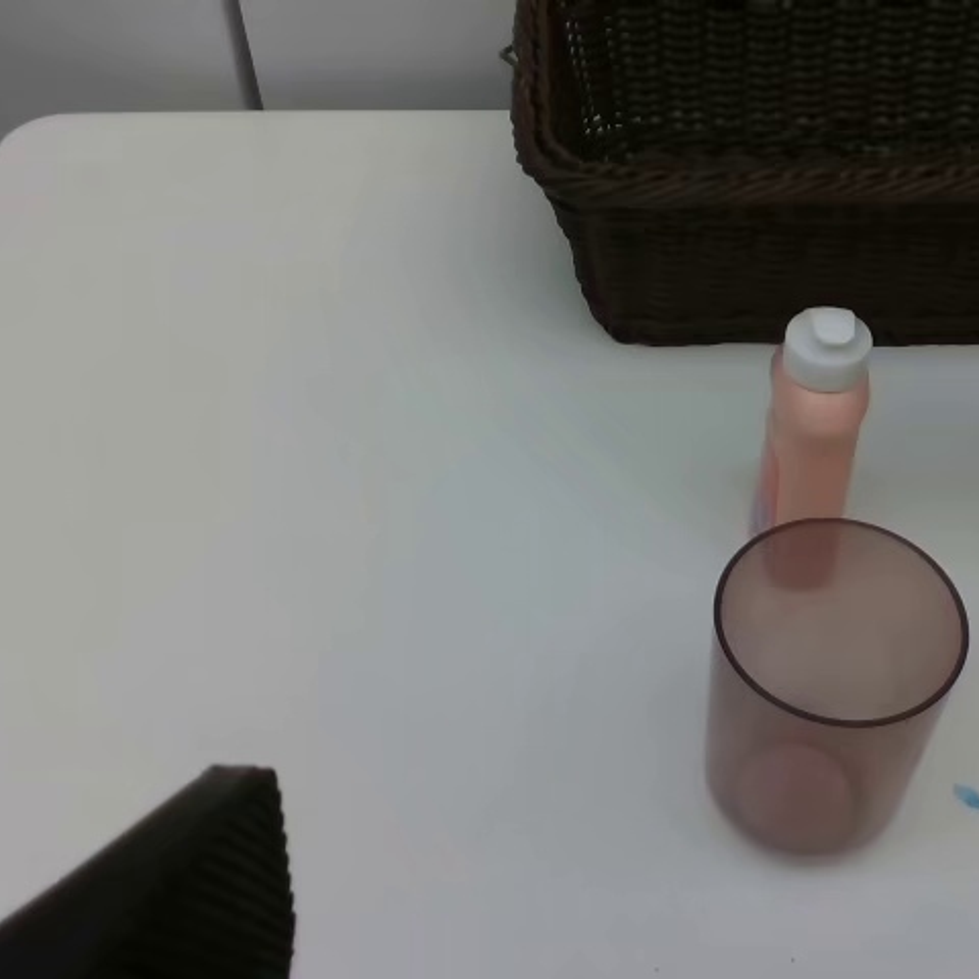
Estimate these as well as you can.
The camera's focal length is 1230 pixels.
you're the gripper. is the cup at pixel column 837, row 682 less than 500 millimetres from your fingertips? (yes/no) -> Yes
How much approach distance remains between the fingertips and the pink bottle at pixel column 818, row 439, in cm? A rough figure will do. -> About 28 centimetres
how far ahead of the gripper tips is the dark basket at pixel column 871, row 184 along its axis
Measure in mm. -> About 382 millimetres
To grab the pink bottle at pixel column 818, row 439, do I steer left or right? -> Right
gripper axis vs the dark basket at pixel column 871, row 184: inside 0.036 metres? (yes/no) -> No
